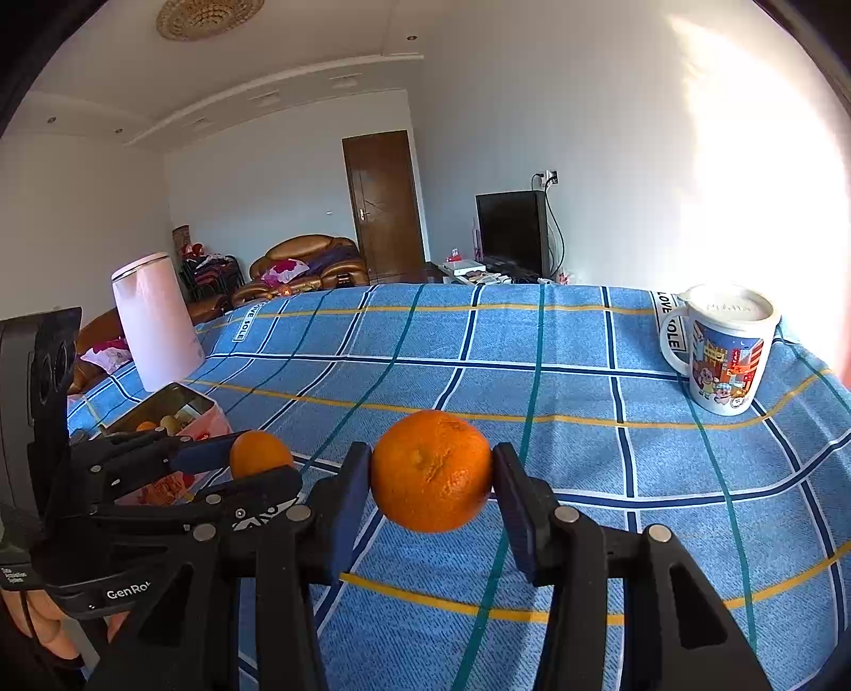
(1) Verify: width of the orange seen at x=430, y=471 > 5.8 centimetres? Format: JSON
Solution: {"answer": false}
